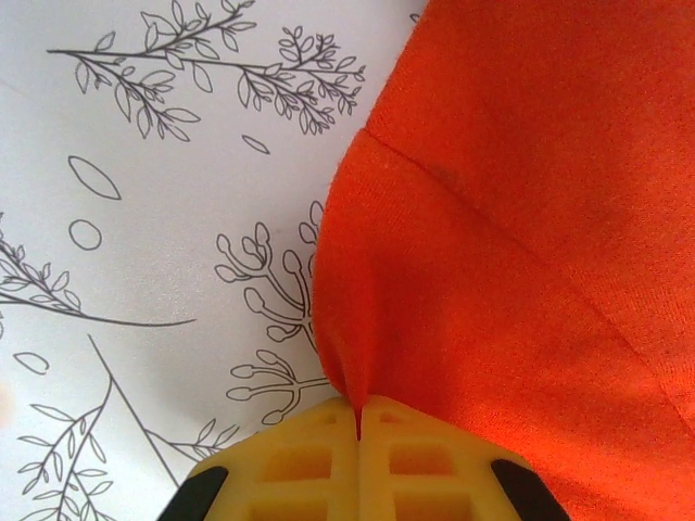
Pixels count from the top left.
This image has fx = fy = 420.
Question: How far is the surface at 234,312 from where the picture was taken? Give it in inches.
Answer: 3.5

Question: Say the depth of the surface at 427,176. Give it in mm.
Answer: 81

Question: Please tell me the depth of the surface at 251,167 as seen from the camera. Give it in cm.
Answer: 8.2

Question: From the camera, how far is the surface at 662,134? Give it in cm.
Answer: 8.2

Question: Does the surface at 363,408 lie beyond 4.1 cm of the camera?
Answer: yep

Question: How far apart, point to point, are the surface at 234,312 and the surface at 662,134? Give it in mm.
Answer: 92

